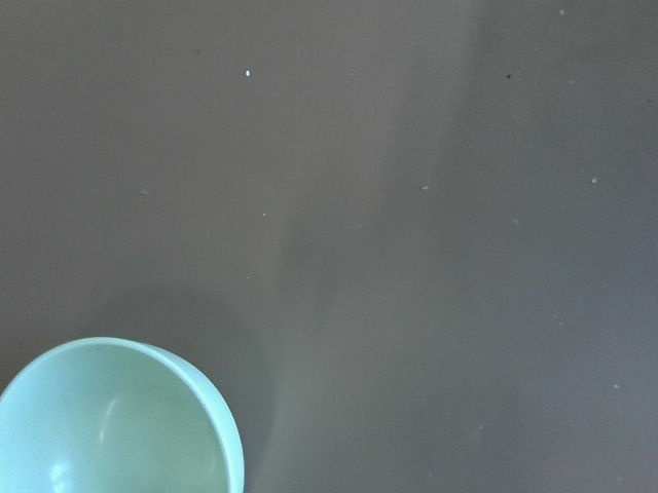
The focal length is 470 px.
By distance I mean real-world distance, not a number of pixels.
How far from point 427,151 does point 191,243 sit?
0.153 m

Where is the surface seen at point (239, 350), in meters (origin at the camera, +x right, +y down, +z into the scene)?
(-0.054, 0.063, 0.282)

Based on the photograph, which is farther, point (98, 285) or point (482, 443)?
point (98, 285)

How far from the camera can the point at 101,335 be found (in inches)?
11.81

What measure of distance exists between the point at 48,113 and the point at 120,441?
8.79 inches

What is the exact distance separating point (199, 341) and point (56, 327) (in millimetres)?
101

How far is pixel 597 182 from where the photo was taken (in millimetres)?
255

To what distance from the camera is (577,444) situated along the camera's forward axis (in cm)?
24.3

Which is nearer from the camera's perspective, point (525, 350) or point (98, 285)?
point (525, 350)

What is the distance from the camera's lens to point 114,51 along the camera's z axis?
0.323m

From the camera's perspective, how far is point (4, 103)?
33.4cm

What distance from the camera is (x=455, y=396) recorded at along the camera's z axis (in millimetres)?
256

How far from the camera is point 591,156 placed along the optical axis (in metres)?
0.258

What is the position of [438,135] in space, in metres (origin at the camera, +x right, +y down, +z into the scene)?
(0.063, -0.064, 0.275)

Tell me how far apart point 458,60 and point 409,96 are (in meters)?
0.035

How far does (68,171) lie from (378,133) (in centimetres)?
20.8

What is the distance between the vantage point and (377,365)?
266 millimetres

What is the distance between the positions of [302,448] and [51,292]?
0.191 metres

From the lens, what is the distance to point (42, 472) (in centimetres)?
26.5

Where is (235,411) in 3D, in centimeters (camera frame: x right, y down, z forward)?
(-5.5, 9.8, 27.8)

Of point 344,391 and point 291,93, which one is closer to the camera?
point 344,391
